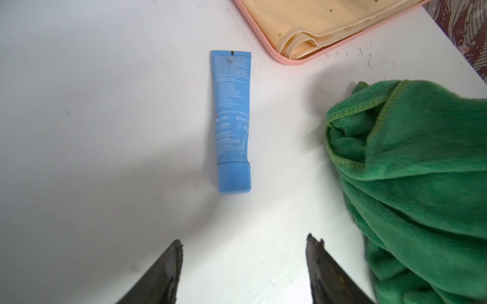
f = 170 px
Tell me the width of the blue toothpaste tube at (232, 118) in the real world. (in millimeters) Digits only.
31

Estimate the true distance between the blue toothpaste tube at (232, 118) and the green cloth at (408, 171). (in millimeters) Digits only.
135

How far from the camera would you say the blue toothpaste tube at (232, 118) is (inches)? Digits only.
6.2

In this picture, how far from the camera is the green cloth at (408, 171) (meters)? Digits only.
0.115

